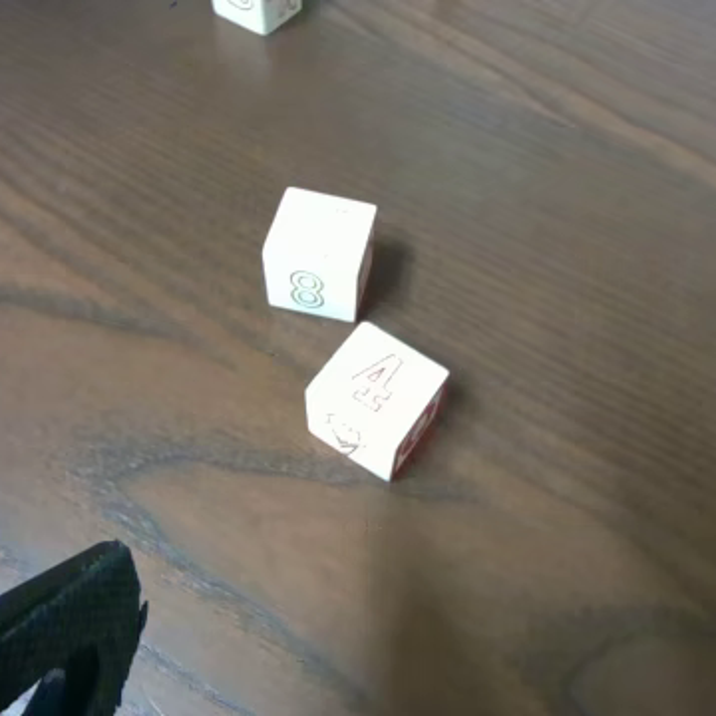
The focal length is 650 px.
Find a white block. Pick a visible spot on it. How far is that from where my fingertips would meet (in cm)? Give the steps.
Where the fingertips would meet: at (440, 592), depth ≈ 9.5 cm
White block: at (317, 251), depth ≈ 19.6 cm
Forward = object depth - fingertip depth = 19.6 - 9.5 = 10.1 cm
Right of the fingertips ≈ -3.8 cm
Down from the fingertips ≈ -6.6 cm
Distance = √(forward² + right² + down²) = √(10.1² + (-3.8)² + (-6.6)²) = 12.6 cm
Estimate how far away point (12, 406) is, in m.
0.191
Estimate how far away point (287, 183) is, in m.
0.250
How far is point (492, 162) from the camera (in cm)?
27.1
